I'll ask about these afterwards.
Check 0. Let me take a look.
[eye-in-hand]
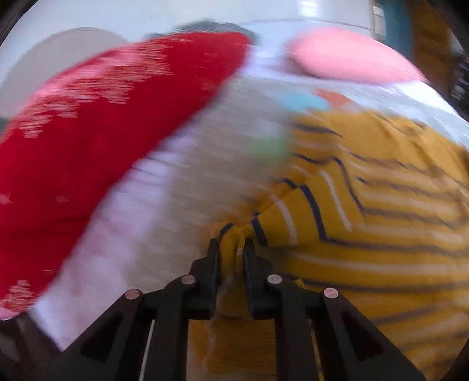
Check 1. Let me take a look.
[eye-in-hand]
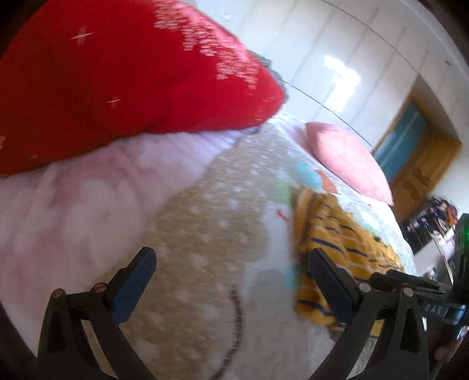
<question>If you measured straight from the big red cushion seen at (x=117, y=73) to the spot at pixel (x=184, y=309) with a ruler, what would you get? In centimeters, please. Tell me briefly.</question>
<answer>24.9 centimeters</answer>
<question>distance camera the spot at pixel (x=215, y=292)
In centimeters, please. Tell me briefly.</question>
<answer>Depth: 14.5 centimeters.</answer>
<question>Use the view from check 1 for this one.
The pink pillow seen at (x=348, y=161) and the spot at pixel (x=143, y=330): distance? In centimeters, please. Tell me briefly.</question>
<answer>About 67.2 centimeters, straight-line.</answer>
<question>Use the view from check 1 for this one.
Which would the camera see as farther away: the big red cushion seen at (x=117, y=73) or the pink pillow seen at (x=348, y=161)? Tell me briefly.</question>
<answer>That would be the pink pillow.</answer>
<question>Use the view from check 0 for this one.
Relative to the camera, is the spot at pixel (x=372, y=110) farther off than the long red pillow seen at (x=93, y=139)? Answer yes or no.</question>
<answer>yes</answer>
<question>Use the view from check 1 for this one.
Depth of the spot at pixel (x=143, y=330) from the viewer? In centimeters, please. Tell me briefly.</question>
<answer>Roughly 9.4 centimeters.</answer>
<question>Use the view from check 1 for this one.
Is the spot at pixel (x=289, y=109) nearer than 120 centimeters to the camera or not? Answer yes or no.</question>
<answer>no</answer>
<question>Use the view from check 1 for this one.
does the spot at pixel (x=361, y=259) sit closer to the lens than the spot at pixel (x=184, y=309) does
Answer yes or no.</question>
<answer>no</answer>
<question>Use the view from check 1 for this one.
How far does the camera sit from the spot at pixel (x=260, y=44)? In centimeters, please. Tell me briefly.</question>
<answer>Around 155.8 centimeters.</answer>
